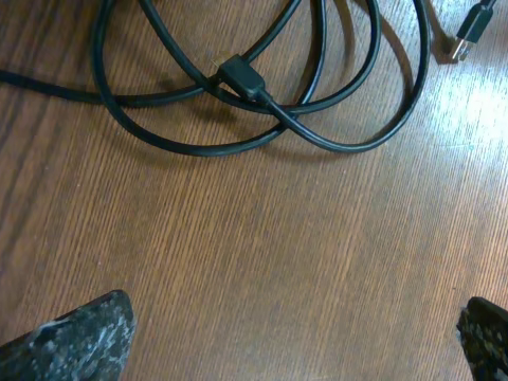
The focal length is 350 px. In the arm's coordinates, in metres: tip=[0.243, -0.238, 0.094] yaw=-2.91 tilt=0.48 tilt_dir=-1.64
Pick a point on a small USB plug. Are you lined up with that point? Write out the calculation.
Small USB plug: at (459, 47)
Where the gripper would land: (274, 249)
Gap right in the image ≈ 0.119 m
Gap up in the image ≈ 0.128 m
Image right, in the arm's axes = (cos(yaw), sin(yaw)) = (cos(-2.91), sin(-2.91)) = (-0.973, -0.230)
Image up, in the arm's axes = (-sin(yaw), cos(yaw)) = (0.230, -0.973)
Move = gap right × image right + gap up × image up = 0.119 × (-0.973, -0.230) + 0.128 × (0.230, -0.973) = (-0.086, -0.152) m
Target = tip + move = (0.243, -0.238) + (-0.086, -0.152) = (0.157, -0.390) m
Length of the move = √((-0.086)² + (-0.152)²) = 0.175 m
Lined up (within 0.02 m)? 0.175 ≥ 0.02, so no
